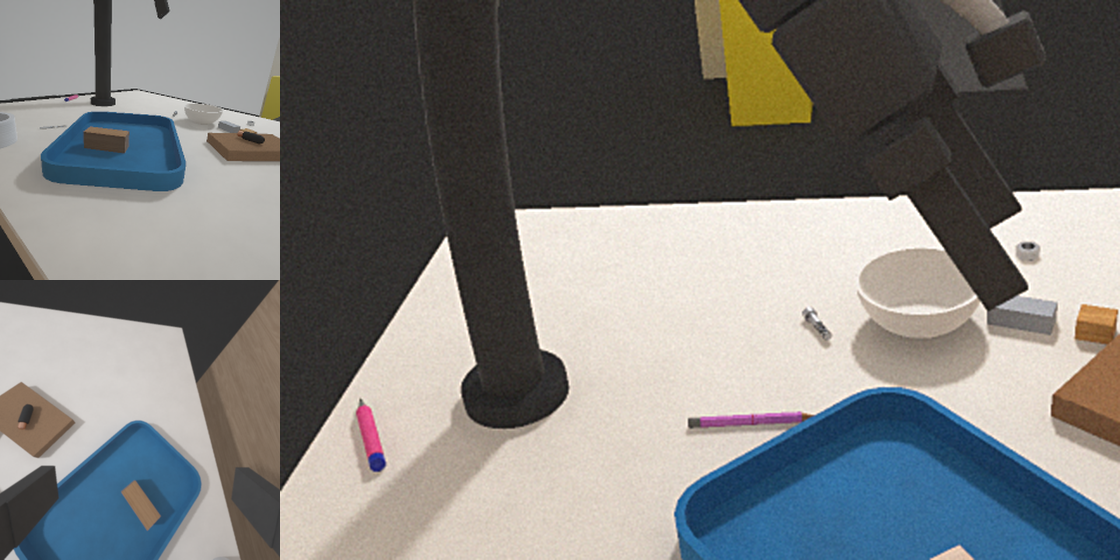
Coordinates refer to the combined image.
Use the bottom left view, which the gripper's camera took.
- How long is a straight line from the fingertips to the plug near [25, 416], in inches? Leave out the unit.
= 13.0
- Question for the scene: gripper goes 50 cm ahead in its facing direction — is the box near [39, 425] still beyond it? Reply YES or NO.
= NO
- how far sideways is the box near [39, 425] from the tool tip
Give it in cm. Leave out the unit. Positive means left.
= 23.3
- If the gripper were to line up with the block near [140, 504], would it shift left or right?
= left
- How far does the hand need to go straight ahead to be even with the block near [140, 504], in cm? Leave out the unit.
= 16.1
